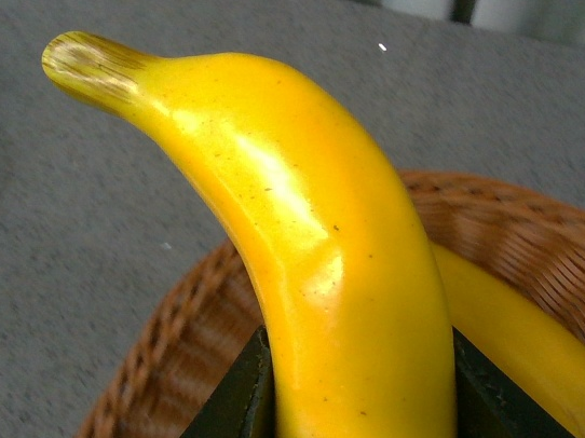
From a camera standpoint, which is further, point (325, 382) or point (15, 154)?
point (15, 154)

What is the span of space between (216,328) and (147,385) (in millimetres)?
39

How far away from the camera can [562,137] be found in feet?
0.913

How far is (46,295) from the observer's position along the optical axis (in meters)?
0.279

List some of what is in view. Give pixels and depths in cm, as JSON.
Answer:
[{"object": "yellow banana", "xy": [335, 277], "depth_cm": 7.2}]

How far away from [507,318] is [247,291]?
120mm

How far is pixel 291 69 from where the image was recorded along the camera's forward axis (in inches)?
3.56

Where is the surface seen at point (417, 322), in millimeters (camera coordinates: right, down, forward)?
(22, 18, 73)

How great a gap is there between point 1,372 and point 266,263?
260 mm

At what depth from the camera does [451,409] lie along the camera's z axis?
0.076 meters

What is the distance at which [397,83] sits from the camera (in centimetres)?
32.6

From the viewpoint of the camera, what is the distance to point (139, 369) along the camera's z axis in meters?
0.183

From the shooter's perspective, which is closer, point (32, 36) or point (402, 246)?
point (402, 246)

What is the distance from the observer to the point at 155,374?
0.609 ft

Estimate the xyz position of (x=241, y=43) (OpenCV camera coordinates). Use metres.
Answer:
(-0.044, -0.151, 0.378)

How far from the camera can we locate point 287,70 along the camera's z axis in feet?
0.292

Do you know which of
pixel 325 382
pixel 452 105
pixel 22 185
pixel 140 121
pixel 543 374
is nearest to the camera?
pixel 325 382

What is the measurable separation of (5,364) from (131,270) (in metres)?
0.091
